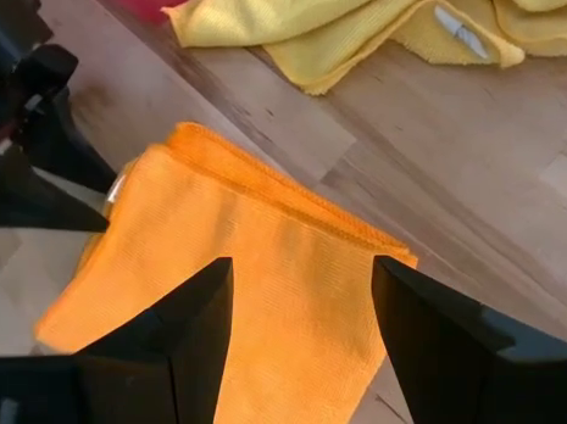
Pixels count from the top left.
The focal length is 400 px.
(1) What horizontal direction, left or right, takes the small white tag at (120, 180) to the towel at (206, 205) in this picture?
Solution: Right
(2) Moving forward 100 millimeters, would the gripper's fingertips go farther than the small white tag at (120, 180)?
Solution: No
